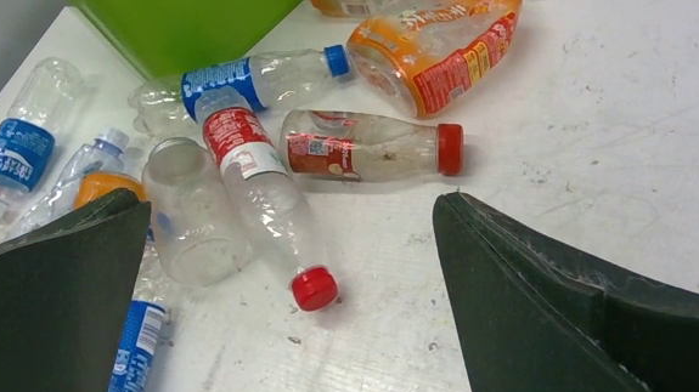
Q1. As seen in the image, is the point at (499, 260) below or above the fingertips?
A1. In the image, the point at (499, 260) is below the fingertips.

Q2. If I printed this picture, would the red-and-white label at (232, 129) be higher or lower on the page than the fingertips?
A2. In the picture, the red-and-white label at (232, 129) appears higher than the fingertips.

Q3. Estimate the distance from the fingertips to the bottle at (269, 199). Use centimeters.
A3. Approximately 26.6 centimeters.

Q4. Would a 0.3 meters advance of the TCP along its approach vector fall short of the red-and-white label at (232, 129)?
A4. No

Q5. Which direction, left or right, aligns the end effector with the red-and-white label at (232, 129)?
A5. Left, judging by the image.

